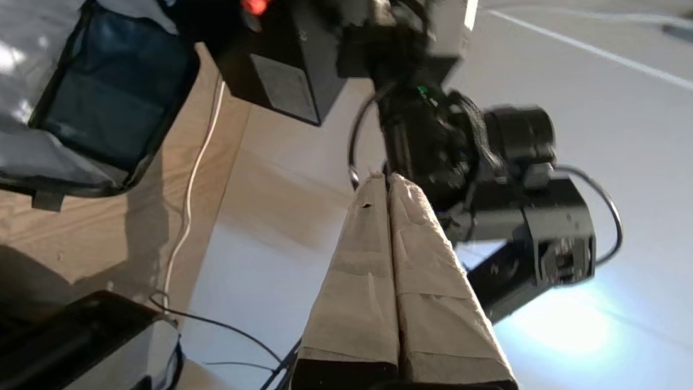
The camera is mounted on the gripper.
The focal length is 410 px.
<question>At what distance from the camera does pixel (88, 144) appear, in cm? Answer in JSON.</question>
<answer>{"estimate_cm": 46.0}</answer>
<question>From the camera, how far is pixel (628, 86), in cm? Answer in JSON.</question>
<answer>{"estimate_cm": 80.0}</answer>
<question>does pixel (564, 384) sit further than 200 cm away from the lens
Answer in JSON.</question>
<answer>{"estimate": false}</answer>
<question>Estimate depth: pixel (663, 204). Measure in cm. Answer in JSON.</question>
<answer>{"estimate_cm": 80.2}</answer>
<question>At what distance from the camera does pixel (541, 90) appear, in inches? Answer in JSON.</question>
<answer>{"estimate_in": 32.5}</answer>
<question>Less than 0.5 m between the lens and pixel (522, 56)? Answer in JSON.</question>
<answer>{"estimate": false}</answer>
